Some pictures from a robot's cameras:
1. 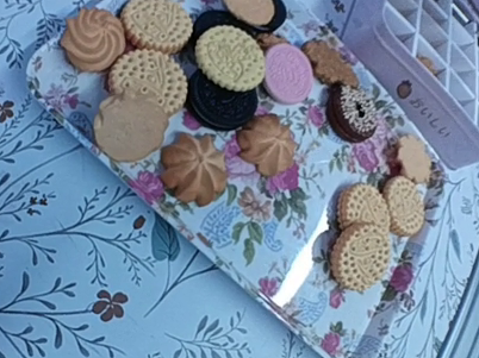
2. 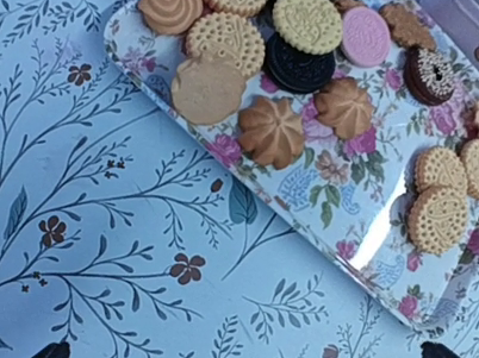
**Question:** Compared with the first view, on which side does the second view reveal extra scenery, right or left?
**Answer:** Left.

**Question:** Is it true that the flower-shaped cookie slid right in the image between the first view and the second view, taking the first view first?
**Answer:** Yes.

